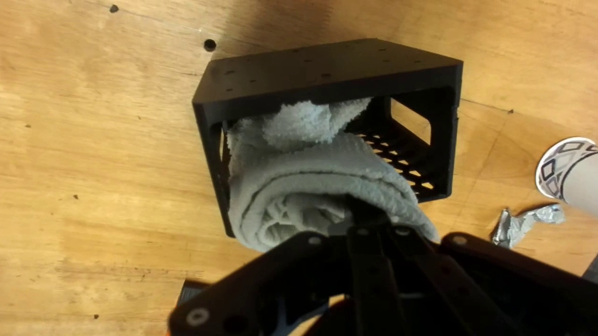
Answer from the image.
**Compare the spot at 520,198 with the spot at 388,206: which one is closer to the camera?**
The spot at 388,206, it seems.

**Compute the depth of the spot at 482,247 in camera coordinates.**
I'd estimate 4.6 in.

**depth from camera for the spot at 540,171**
Looks like 14.7 in.

**In this image, which is closer: the spot at 525,191 or the spot at 481,318?**
The spot at 481,318, by the look of it.

**Quick one: depth of the spot at 569,69?**
Somewhere near 13.0 in.

**how far between the spot at 520,198 and the spot at 540,171**
approx 1.4 in

